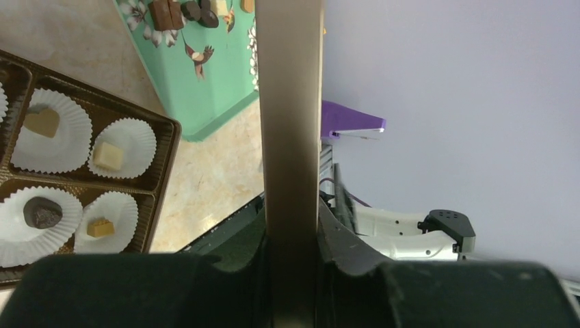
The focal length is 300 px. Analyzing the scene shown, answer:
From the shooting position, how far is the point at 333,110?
79.4 cm

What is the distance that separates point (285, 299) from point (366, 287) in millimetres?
70

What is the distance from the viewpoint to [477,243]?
84.0 cm

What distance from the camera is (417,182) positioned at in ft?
2.842

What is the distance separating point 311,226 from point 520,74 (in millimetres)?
774

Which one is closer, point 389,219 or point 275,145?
point 275,145

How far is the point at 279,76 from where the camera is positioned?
0.282 feet

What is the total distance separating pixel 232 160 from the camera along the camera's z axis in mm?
577

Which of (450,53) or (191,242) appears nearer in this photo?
(191,242)

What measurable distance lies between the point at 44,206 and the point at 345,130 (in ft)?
2.081

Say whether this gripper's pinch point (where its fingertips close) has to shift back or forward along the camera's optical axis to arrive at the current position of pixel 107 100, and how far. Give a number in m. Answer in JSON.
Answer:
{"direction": "forward", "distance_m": 0.170}

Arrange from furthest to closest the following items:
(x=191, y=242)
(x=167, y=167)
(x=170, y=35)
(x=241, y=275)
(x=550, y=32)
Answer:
1. (x=550, y=32)
2. (x=191, y=242)
3. (x=170, y=35)
4. (x=167, y=167)
5. (x=241, y=275)

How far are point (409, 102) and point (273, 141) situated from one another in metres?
0.790

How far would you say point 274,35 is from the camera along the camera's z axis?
8.3 cm

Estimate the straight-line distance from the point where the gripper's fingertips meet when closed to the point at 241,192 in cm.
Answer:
47.9

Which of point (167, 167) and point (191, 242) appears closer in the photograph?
point (167, 167)

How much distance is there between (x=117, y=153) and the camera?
1.190 feet

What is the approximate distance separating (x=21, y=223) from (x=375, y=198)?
855mm

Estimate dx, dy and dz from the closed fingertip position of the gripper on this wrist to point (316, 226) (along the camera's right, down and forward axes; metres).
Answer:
(0.007, 0.002, -0.047)

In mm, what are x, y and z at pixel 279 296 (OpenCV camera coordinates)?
(-6, 48, 107)

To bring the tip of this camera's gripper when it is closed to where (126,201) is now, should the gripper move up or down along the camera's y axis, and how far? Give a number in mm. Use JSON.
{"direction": "down", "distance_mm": 28}

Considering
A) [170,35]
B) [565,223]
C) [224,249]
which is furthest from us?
[565,223]

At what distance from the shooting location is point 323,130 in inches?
31.82

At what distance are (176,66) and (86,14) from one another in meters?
0.124

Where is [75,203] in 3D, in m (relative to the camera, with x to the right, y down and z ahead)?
(-0.244, 0.044, 0.325)

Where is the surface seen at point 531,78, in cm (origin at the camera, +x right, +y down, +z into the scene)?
(52.2, -18.8, 64.3)

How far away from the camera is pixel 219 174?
0.552 metres
